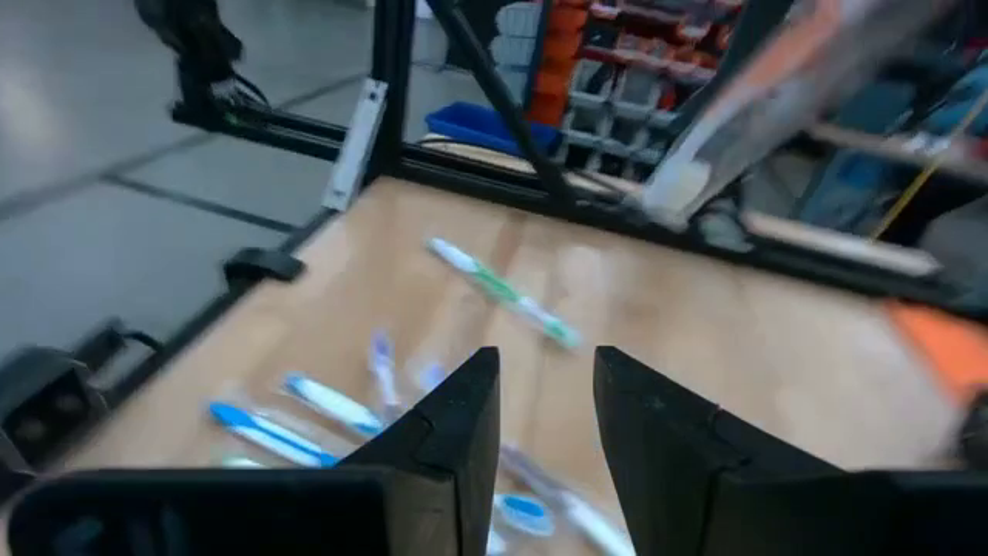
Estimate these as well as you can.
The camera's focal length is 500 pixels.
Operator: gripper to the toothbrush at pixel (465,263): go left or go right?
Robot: left
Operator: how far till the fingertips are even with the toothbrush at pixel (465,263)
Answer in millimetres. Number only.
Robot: 342
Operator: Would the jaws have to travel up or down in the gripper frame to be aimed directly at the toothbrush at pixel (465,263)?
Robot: down
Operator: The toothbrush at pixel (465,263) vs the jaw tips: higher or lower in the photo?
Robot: higher
